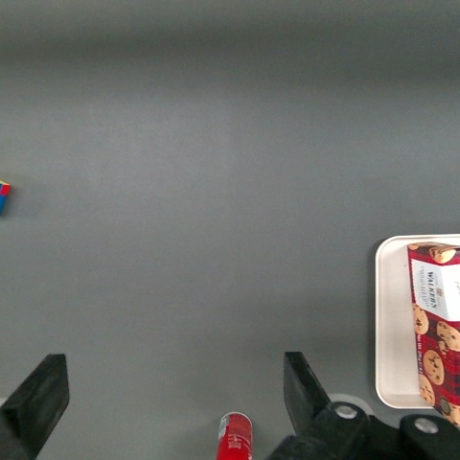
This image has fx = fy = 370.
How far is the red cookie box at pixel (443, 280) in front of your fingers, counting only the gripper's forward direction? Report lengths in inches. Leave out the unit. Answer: 12.0
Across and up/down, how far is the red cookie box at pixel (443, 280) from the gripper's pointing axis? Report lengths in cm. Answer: right: 32.6, then down: 5.7
